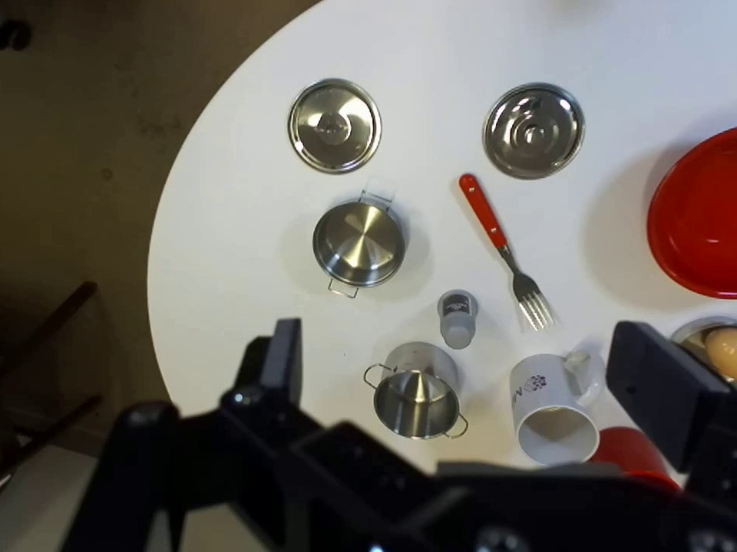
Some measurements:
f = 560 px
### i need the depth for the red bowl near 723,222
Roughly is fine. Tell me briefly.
The z-distance from the camera to the red bowl near 723,222 is 55 centimetres.

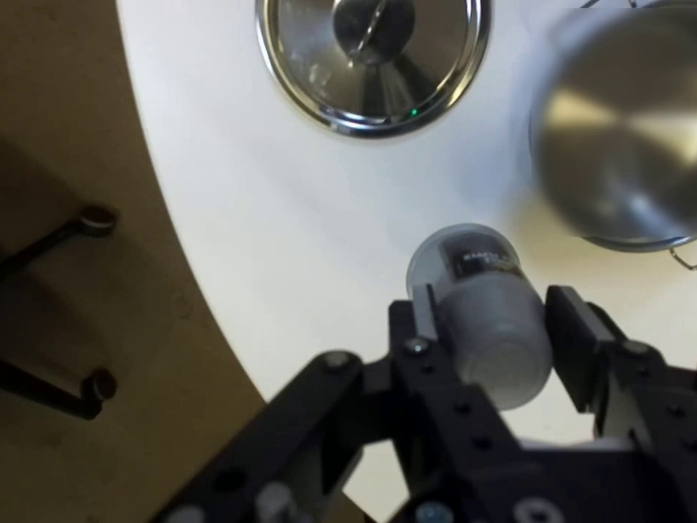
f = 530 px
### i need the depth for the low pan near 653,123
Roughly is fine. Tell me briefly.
The z-distance from the camera to the low pan near 653,123 is 23 centimetres.

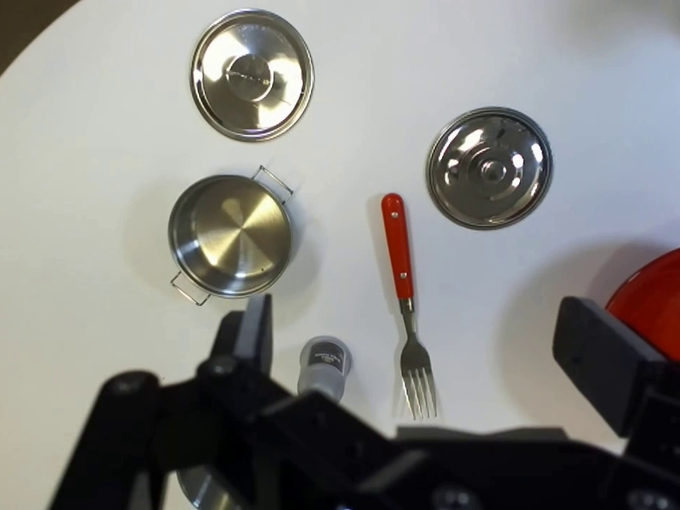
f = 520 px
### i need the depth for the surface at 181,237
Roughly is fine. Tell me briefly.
The z-distance from the camera to the surface at 181,237 is 41 centimetres.

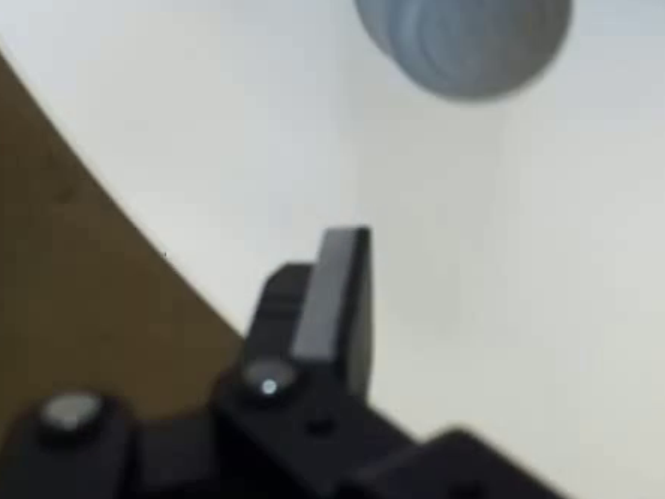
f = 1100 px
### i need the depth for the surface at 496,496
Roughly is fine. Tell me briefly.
The z-distance from the camera to the surface at 496,496 is 9 centimetres.

